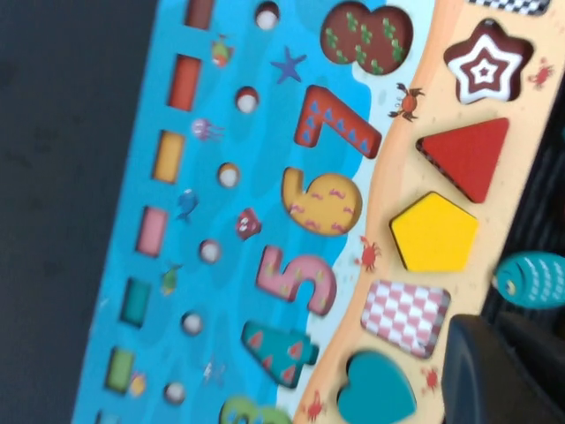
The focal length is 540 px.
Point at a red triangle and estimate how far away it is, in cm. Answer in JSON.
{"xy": [465, 152], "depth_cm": 21.5}
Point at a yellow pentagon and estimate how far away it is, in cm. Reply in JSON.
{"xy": [434, 231], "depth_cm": 22.2}
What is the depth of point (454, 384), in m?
0.108
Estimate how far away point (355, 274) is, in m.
0.236
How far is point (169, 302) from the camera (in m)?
0.260
